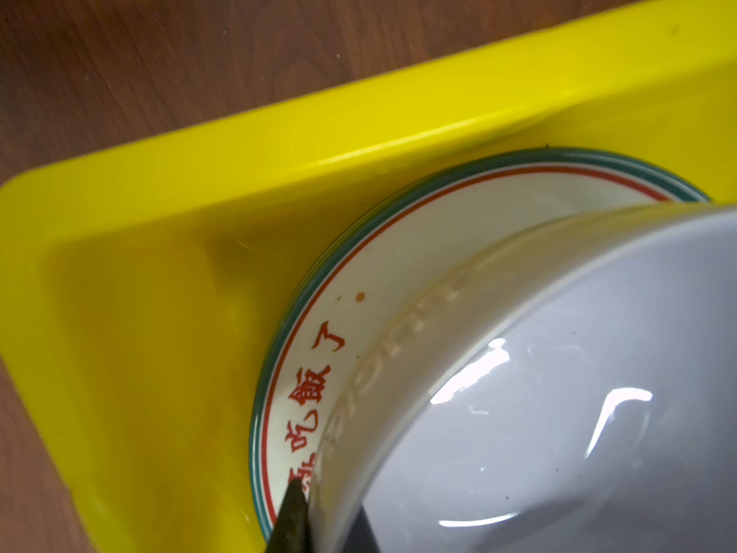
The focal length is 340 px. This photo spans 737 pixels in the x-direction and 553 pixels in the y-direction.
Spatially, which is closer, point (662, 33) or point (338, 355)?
point (662, 33)

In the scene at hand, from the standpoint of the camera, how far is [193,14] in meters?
0.135

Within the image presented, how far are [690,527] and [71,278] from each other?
7.48 inches

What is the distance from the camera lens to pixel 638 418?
0.125 meters

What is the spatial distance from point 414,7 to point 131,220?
14.5 cm

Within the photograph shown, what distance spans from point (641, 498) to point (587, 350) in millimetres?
56

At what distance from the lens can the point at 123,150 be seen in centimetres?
5.6

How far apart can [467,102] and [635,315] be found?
0.269 feet

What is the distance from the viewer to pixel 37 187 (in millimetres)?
53

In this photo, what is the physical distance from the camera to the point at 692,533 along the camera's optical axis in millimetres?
123

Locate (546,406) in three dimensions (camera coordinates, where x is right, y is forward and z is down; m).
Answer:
(0.061, 0.127, 0.043)

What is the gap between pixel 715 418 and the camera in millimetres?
116

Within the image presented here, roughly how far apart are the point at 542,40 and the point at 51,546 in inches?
11.02

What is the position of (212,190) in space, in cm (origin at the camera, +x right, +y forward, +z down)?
(-2.9, 6.1, -1.5)

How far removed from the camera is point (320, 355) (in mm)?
122

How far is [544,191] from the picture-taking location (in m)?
0.119

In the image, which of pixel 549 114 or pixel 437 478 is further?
pixel 437 478

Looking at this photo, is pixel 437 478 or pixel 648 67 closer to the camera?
pixel 648 67

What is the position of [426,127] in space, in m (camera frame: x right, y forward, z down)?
(0.010, 0.068, -0.026)

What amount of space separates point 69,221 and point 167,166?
2.0 cm

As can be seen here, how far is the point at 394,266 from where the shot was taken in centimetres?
11.8
